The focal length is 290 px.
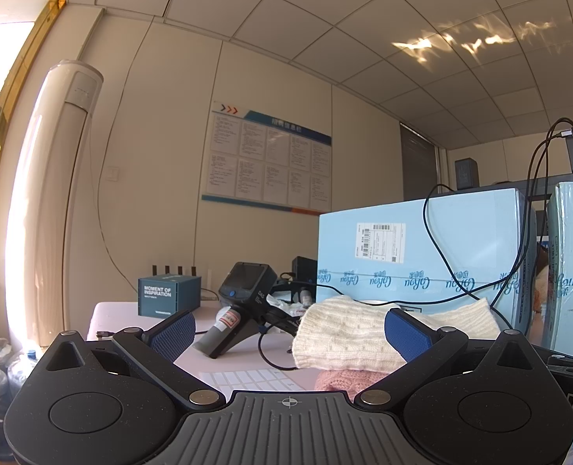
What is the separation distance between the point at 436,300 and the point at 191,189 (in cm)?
182.8

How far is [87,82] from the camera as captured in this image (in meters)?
1.118

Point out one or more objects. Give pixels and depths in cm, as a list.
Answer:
- small dark box (169, 296): 66.1 cm

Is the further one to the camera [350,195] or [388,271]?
[350,195]

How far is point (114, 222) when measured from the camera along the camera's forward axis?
5.377 feet

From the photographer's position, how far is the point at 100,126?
1583 millimetres

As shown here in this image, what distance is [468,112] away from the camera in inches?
109.90

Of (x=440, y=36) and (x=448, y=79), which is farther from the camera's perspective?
(x=448, y=79)

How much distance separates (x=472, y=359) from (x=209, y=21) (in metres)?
2.564

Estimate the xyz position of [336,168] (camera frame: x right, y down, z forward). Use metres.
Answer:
(0.472, -0.602, 2.692)

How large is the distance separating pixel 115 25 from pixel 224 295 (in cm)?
240.2

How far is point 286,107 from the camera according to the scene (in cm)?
242.4

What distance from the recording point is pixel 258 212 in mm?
2231

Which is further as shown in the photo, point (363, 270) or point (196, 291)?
point (196, 291)

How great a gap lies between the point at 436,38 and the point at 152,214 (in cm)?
256.9

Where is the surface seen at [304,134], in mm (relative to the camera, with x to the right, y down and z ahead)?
(156, -877, 2513)

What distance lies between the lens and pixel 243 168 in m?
2.178

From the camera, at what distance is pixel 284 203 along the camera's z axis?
2.362 metres
